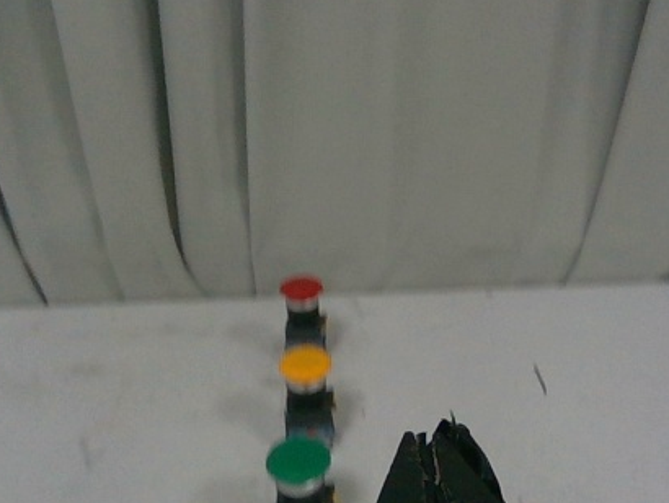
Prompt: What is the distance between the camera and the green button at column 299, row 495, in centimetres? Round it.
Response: 37 cm

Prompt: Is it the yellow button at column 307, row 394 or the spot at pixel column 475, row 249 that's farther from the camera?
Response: the spot at pixel column 475, row 249

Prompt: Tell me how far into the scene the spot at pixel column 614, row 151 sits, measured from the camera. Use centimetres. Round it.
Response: 60 cm

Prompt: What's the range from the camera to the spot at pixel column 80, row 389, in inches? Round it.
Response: 22 in

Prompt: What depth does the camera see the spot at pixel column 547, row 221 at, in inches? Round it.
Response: 26 in

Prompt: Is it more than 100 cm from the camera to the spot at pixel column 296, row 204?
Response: no

